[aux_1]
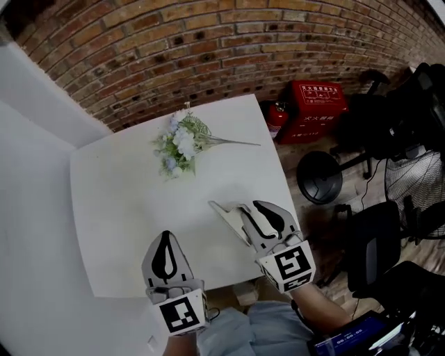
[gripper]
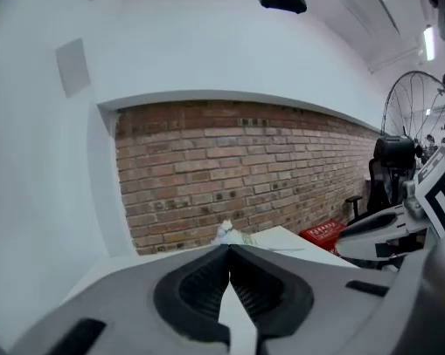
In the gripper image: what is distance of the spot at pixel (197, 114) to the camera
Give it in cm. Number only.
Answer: 68.3
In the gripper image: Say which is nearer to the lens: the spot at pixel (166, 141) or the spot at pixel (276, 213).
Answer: spot at pixel (166, 141)
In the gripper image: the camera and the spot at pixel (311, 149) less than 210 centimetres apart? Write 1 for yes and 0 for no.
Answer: 1
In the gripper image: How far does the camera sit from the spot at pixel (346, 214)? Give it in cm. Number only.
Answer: 103.0
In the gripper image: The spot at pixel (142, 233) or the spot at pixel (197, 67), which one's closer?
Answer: spot at pixel (197, 67)
